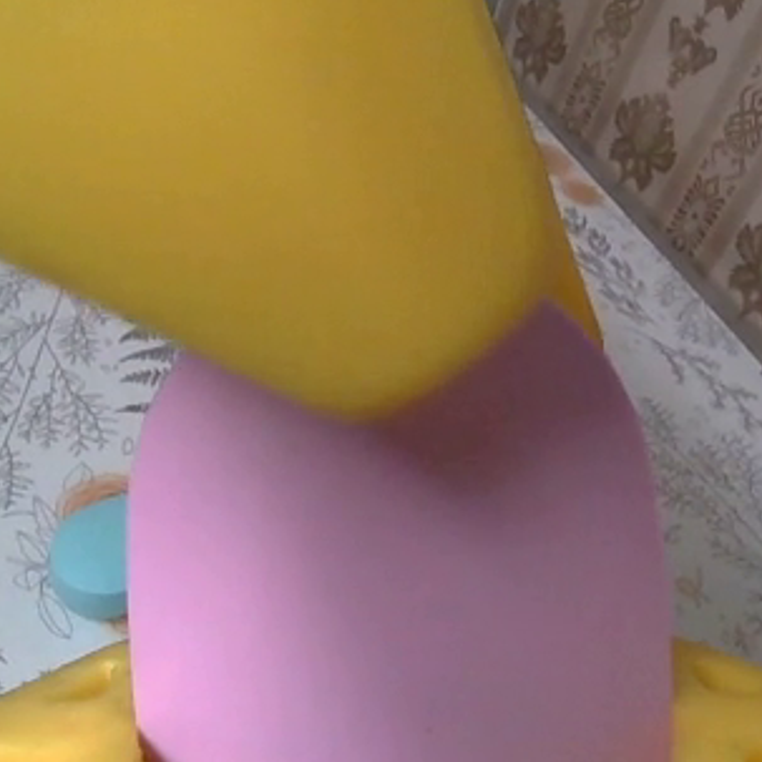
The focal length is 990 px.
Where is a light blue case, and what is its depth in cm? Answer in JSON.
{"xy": [94, 559], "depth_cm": 35.5}
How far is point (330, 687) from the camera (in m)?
0.067
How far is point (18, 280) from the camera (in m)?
0.482
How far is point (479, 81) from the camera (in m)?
0.056
